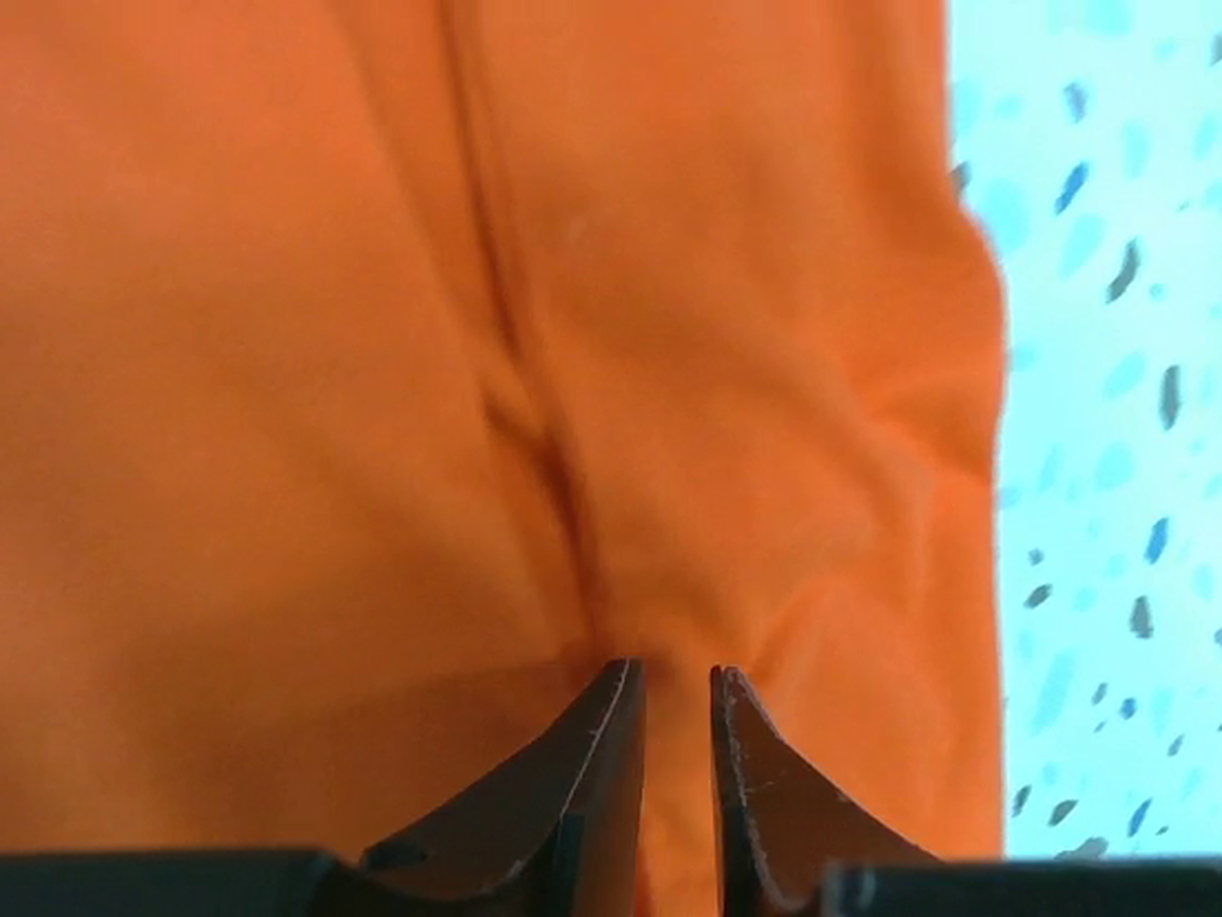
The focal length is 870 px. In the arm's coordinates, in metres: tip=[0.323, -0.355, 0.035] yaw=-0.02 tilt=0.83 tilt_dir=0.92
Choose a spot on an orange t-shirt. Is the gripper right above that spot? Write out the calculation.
Orange t-shirt: pixel (470, 348)
Spot straight below the gripper: (651, 667)
Gap right in the image ≈ -0.029 m
Gap up in the image ≈ 0.055 m
Image right, in the arm's axes = (cos(yaw), sin(yaw)) = (cos(-0.02), sin(-0.02)) = (1.000, -0.020)
Image up, in the arm's axes = (-sin(yaw), cos(yaw)) = (0.020, 1.000)
Move = gap right × image right + gap up × image up = -0.029 × (1.000, -0.020) + 0.055 × (0.020, 1.000) = (-0.028, 0.056) m
New position = tip + move = (0.323, -0.355) + (-0.028, 0.056) = (0.295, -0.299) m
Length of the move = √((-0.028)² + 0.056²) = 0.063 m
Lined up (within 0.02 m)? 0.063 ≥ 0.02, so no
